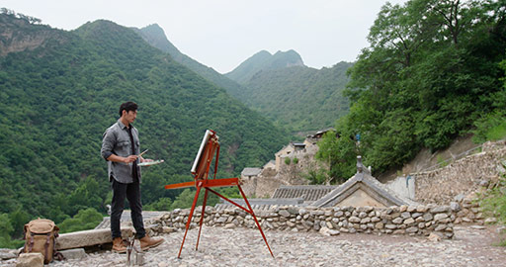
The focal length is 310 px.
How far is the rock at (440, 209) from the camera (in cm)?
576.2
